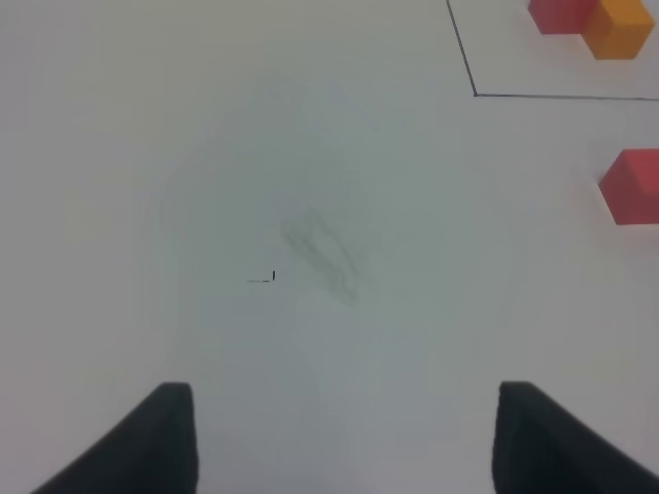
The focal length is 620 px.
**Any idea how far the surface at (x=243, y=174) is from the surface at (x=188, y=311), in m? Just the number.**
0.124

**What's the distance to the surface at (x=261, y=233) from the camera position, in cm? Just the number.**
44.7

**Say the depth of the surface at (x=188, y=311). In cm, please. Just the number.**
40.6

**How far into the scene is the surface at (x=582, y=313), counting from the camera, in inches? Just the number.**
16.9

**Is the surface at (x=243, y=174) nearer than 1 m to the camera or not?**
Yes

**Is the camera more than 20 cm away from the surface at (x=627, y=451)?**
No

